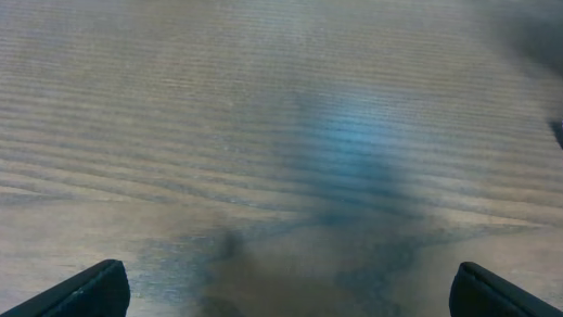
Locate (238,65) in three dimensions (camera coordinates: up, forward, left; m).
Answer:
(0.060, 0.230, 0.028)

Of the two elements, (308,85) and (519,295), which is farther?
(308,85)

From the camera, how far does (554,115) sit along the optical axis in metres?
0.222

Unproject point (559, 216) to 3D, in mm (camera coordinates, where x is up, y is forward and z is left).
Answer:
(-32, 191, -154)

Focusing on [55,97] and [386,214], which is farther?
[55,97]

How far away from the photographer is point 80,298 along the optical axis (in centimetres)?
7.6

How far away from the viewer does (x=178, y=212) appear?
0.185 m

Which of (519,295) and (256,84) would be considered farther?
(256,84)

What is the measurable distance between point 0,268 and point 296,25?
22.1 centimetres

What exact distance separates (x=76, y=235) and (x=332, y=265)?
12.9 cm

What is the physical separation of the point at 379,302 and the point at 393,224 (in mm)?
40

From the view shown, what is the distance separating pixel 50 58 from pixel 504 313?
267mm

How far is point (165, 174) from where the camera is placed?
0.194 m

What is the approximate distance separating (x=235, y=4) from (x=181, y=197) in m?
0.149

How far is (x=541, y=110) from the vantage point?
0.224 m

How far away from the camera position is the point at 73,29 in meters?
0.238

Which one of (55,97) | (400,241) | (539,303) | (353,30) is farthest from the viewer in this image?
(353,30)

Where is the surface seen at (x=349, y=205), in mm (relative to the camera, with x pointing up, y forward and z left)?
(-25, 190, -37)

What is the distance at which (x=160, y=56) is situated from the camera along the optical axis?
0.230 m

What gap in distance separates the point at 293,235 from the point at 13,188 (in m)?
0.150

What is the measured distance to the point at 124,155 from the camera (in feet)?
0.649

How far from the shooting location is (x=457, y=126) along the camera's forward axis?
21.5cm

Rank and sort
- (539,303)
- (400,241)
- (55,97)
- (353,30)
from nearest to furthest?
(539,303)
(400,241)
(55,97)
(353,30)
